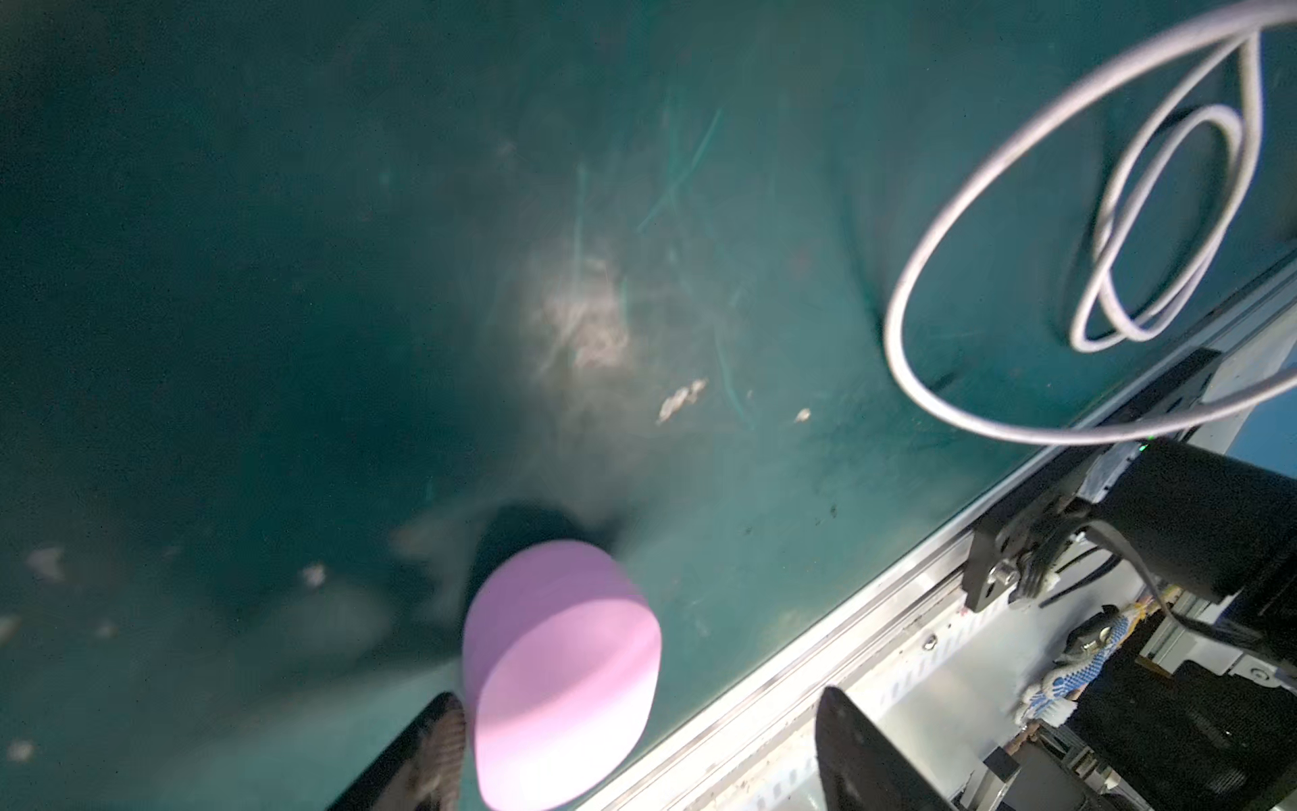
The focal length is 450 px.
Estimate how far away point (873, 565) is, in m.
0.188
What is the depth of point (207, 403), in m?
0.065
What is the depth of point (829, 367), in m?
0.123
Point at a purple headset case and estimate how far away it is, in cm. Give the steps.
Position in the image: (558, 674)
Edges: (462, 675), (657, 675)
Size in pixels = 657 - 462 = 195 px
Physical size ~ 4.1 cm
Depth = focal length * physical size / size in pixels = 450 * 4.1 / 195 = 9.5 cm
